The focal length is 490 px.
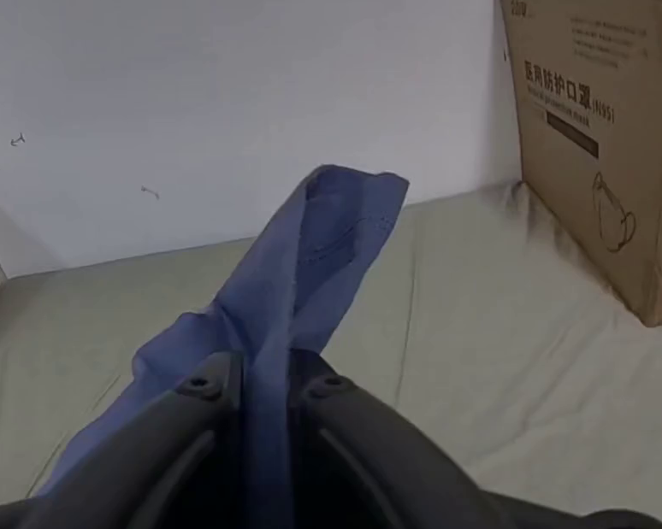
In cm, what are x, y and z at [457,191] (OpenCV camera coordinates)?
(31.5, -17.2, 117.9)

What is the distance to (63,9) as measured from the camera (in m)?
0.899

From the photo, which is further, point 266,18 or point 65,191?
point 65,191

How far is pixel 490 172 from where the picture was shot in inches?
45.59

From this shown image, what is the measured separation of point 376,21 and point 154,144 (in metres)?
0.600

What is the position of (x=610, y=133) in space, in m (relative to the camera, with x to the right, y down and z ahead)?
(0.441, -0.178, 0.666)

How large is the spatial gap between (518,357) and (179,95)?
0.885 meters

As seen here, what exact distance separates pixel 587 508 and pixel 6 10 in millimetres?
1452

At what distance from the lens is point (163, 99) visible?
1.031 metres

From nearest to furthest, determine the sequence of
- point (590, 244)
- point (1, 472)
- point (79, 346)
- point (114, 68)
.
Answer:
point (1, 472)
point (590, 244)
point (79, 346)
point (114, 68)

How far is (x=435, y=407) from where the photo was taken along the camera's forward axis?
648 millimetres

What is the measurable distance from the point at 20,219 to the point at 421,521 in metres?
1.442

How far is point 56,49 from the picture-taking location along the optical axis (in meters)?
0.949

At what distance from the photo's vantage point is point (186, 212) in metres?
1.185

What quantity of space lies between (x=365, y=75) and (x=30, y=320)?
987mm

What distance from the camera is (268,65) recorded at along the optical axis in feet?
3.283

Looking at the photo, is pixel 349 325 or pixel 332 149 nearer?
pixel 349 325

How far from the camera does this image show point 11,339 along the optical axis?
96.7 cm

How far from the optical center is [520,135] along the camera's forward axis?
1.101 metres

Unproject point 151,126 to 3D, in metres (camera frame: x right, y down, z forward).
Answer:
(-0.425, -0.322, 1.064)

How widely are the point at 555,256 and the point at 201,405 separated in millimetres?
894

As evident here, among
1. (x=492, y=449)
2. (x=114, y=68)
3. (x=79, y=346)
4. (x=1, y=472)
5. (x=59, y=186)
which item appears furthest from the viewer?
(x=59, y=186)

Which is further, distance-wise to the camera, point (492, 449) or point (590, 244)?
point (590, 244)
